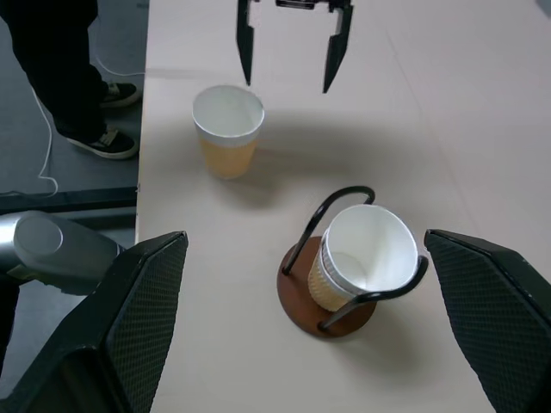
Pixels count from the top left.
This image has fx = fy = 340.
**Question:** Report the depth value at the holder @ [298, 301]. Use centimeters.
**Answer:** About 33.1 cm from the camera.

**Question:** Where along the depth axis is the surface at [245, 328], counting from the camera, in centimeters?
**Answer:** Its depth is about 32.3 cm.

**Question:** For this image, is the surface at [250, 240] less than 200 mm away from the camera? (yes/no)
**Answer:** No.

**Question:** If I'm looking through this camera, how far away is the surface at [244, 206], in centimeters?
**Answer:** I'd estimate 38.5 cm.

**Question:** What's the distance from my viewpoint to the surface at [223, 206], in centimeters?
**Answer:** Around 38.2 cm.

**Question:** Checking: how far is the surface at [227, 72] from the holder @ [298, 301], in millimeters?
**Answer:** 333 mm

